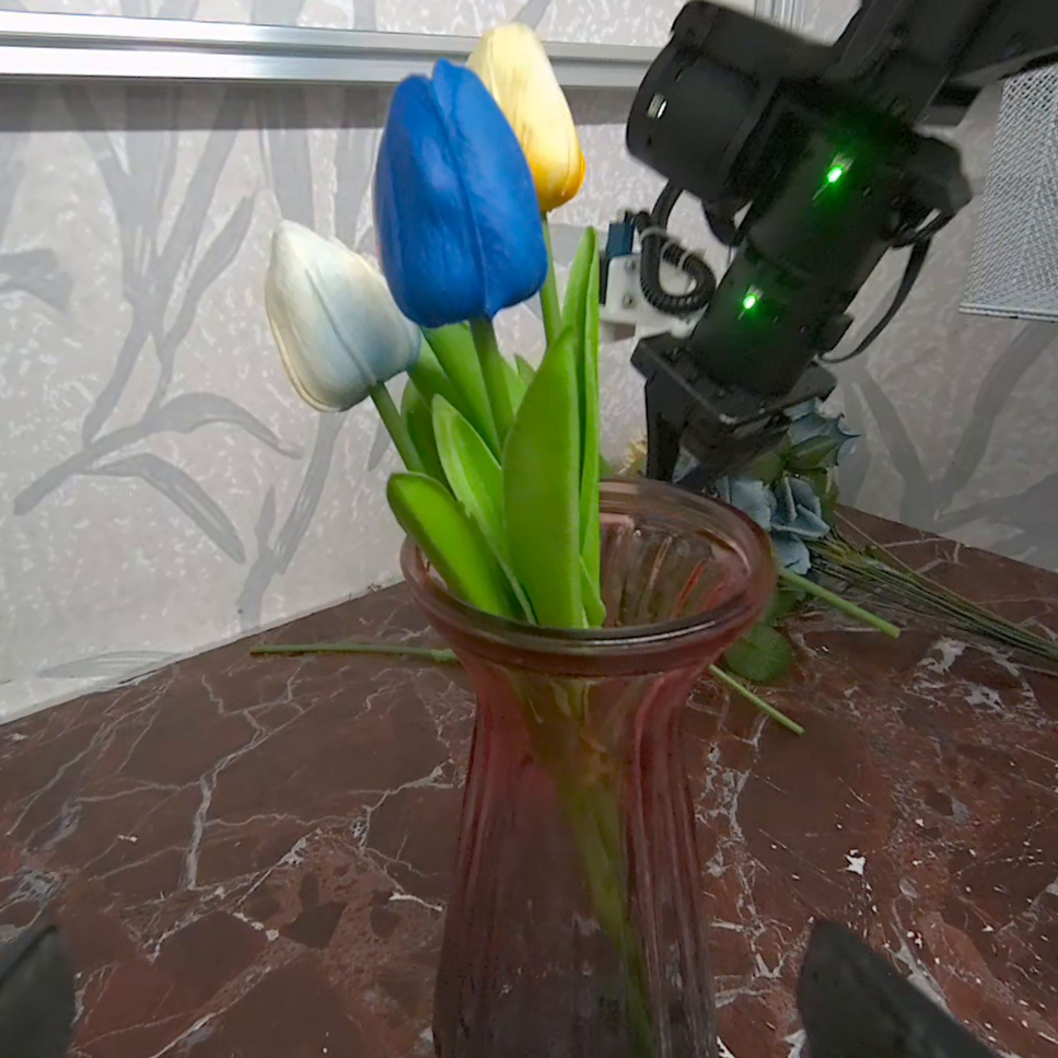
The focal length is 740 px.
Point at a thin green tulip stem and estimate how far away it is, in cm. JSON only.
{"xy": [397, 431], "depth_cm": 19.8}
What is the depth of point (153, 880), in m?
0.39
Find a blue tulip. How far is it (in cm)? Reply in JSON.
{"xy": [455, 204], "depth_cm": 12.5}
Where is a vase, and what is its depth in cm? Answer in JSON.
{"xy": [572, 1029], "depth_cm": 22.5}
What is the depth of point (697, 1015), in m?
0.24
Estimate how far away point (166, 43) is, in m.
0.45
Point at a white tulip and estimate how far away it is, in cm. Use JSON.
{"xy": [346, 336], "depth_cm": 17.9}
